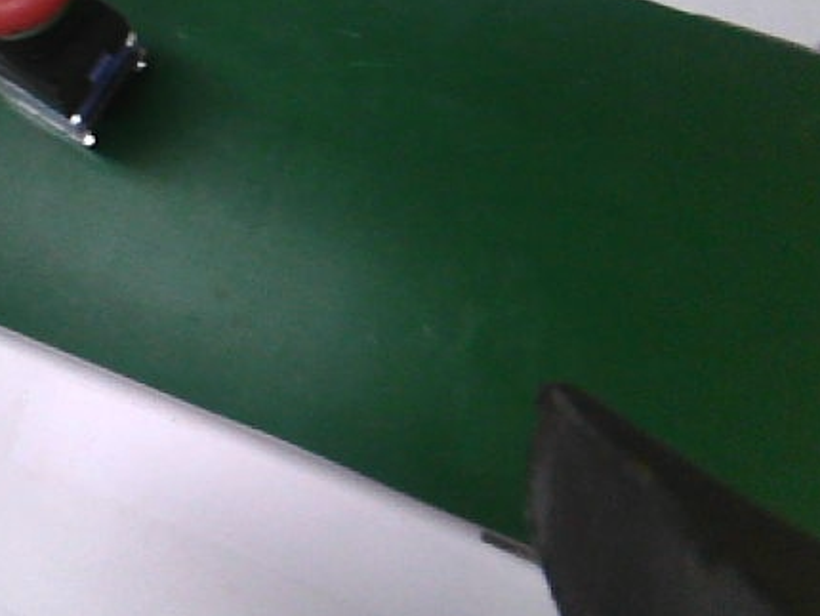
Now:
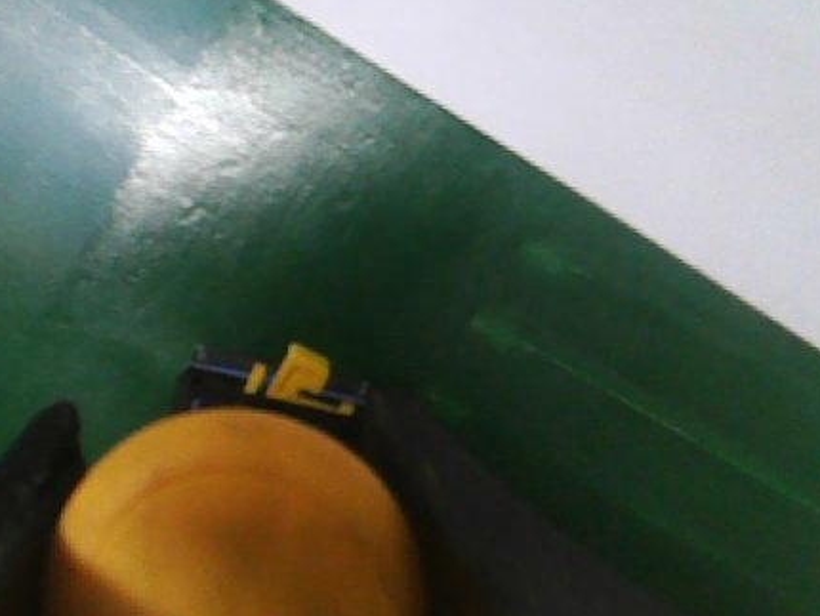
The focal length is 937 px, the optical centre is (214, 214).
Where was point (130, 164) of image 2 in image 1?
out of view
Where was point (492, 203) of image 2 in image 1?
out of view
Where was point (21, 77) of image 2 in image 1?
out of view
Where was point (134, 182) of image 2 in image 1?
out of view
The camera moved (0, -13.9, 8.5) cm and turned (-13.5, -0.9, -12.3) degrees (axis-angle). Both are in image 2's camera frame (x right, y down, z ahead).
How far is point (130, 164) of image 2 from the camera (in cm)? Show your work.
Same point in image 1: out of view, so can't triangulate
Depth ≈ 16.4 cm
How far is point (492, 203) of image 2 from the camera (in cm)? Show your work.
Same point in image 1: out of view, so can't triangulate
Depth ≈ 16.1 cm
